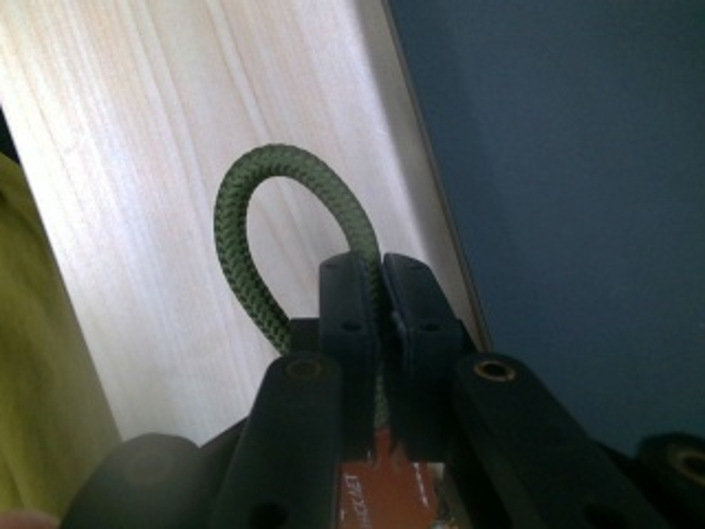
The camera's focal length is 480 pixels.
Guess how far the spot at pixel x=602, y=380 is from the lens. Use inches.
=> Approx. 6.1in
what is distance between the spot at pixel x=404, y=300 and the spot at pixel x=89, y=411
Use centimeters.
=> Approx. 20.1cm
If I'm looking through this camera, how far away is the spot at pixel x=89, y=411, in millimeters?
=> Approx. 223mm
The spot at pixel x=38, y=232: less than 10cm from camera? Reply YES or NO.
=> NO
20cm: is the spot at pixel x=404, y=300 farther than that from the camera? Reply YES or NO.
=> NO
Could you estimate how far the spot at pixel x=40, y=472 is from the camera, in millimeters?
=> Approx. 207mm
